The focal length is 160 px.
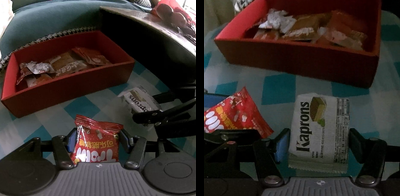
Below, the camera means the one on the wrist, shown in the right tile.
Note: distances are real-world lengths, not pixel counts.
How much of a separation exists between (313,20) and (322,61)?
11.9 cm

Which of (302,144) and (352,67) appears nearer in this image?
(302,144)

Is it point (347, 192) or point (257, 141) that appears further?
point (257, 141)

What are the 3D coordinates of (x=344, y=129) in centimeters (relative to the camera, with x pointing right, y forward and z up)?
(3.6, 13.2, -2.7)

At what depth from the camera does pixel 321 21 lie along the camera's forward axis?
289 millimetres

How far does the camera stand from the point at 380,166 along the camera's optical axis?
6.1 centimetres

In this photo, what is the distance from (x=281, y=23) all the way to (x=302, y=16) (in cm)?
6.8

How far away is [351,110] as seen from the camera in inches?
8.32

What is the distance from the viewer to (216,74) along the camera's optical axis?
307 mm

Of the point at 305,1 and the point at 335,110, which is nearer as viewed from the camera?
the point at 335,110

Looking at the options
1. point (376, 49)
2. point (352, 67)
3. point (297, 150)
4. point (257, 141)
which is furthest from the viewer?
point (352, 67)

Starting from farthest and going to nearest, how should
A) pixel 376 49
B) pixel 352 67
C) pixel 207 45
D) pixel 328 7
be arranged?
pixel 207 45 → pixel 328 7 → pixel 352 67 → pixel 376 49

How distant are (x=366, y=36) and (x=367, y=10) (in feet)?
0.244

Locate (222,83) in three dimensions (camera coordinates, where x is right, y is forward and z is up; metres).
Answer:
(-0.158, 0.289, 0.027)

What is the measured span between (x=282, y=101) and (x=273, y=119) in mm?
31

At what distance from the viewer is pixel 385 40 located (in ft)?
0.863

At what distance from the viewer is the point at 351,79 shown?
0.218 m

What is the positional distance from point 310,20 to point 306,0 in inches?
2.94

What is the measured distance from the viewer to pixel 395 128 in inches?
7.29

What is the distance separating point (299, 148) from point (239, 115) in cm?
8.6

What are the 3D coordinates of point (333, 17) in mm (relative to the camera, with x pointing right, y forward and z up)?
(58, 277, 157)

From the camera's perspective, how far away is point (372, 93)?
216mm

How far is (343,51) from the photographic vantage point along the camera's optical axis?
0.590 ft
